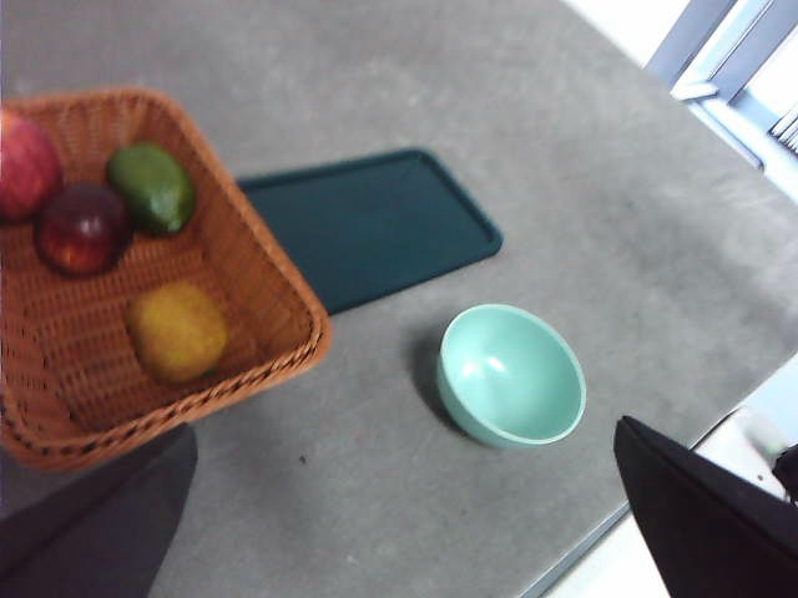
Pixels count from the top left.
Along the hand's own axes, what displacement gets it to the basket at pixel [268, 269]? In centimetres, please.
left: 10.3 centimetres, down: 5.2 centimetres, forward: 28.8 centimetres

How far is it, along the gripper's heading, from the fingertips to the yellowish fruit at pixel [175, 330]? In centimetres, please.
22.5 centimetres

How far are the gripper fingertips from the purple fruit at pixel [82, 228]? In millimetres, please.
339 millimetres

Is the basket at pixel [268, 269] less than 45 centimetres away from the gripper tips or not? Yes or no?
yes

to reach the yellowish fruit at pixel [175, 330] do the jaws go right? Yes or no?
no

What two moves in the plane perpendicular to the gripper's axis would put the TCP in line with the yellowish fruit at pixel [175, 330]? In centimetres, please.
left: 14.9 centimetres, down: 7.4 centimetres

